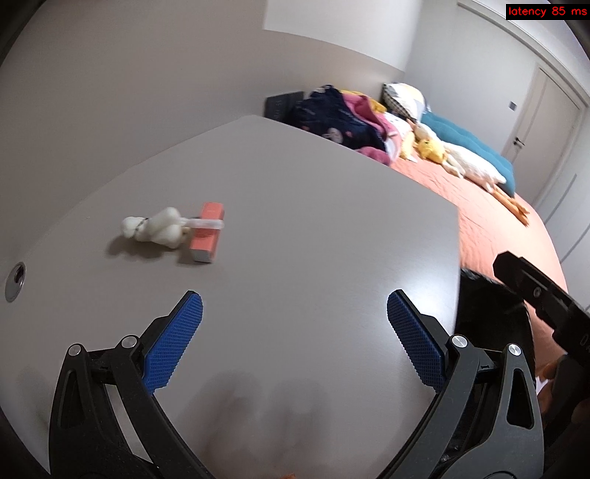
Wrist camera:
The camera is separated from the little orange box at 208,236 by 0.204 m.
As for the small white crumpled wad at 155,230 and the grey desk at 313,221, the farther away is the grey desk.
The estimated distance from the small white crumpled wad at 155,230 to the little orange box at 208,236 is 0.053 m.
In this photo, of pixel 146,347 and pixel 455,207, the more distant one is pixel 455,207.
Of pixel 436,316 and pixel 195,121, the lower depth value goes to pixel 436,316.
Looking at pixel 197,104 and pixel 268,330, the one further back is pixel 197,104.
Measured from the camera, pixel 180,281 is 0.188 m away.
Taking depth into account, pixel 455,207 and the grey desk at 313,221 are 0.298 m apart.
